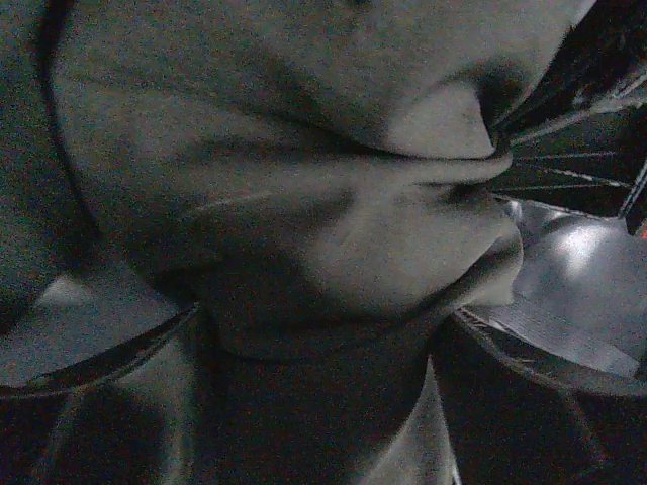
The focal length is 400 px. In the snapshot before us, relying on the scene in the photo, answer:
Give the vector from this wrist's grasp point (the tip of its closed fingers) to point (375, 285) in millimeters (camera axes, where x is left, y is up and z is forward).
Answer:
(-16, 7, -43)

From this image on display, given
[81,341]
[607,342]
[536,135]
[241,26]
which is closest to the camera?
[241,26]

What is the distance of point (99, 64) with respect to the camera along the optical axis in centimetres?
9.8

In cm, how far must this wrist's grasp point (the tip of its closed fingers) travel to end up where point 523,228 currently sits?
15.9

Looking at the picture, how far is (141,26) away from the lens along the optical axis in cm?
9.4

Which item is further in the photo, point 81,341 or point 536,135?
point 536,135

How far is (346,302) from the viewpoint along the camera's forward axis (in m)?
0.106

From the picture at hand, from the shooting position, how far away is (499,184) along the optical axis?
0.576 feet

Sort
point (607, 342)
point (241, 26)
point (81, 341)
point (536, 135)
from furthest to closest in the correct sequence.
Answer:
point (607, 342) → point (536, 135) → point (81, 341) → point (241, 26)

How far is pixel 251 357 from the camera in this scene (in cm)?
11.0

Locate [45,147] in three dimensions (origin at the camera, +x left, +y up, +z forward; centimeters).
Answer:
(7.2, 2.6, 10.3)

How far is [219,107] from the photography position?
100mm

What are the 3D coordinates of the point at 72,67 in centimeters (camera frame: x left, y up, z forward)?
(6.3, 4.5, 9.9)

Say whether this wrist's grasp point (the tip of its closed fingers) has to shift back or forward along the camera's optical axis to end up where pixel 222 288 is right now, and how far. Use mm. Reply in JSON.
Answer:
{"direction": "back", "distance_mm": 37}

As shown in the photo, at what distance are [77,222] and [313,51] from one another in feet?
0.271

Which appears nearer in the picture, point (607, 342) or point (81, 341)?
point (81, 341)

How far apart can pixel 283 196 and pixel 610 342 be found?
0.213 meters

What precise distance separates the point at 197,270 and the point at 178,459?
48 mm

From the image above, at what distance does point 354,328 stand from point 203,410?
0.044m

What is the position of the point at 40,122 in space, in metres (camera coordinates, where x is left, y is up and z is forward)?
(0.072, 0.032, 0.102)

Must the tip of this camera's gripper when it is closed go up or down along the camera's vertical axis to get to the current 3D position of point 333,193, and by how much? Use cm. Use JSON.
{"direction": "up", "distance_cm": 3.1}

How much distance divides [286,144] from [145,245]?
4.9cm

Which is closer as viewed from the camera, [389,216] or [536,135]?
[389,216]

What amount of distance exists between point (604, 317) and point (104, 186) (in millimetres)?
253

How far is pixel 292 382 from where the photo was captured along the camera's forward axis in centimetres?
10.5

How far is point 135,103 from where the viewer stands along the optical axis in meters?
0.100

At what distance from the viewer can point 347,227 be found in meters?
0.104
